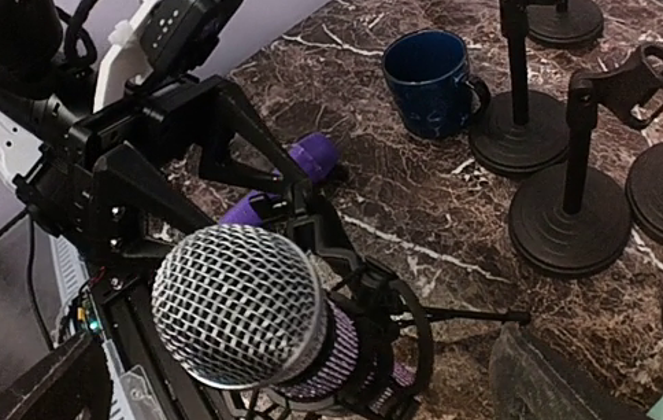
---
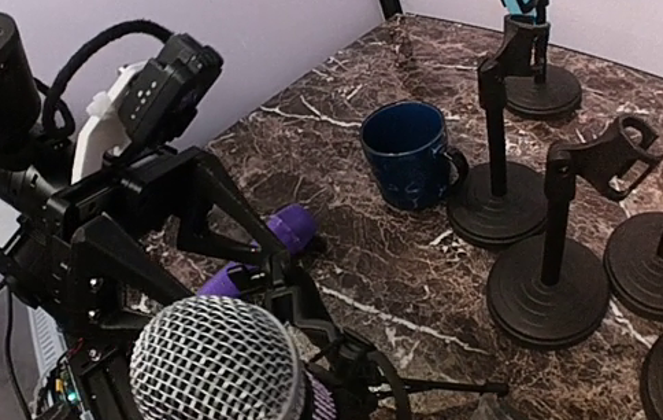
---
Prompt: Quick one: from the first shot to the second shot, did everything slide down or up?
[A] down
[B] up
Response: [A]

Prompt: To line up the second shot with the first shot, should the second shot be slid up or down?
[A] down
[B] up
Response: [B]

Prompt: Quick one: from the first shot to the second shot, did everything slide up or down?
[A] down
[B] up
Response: [A]

